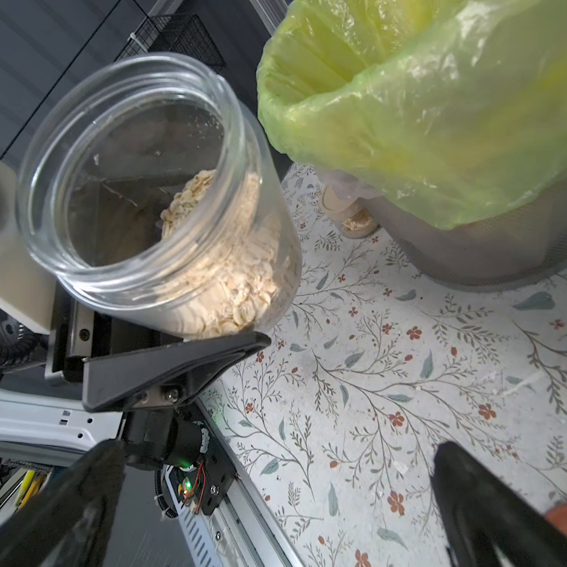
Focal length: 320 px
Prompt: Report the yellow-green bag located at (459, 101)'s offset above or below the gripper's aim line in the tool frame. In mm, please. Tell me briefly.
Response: About 91 millimeters up.

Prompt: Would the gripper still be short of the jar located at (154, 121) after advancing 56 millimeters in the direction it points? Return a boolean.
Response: True

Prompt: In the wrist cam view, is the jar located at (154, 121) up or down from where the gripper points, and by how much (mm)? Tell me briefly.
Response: Target offset 84 millimeters up.

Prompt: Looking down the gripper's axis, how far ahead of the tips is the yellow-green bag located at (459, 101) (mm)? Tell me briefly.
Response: Roughly 118 millimeters.

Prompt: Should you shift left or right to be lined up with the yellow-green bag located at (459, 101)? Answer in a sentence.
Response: For the yellow-green bag located at (459, 101), it's right.

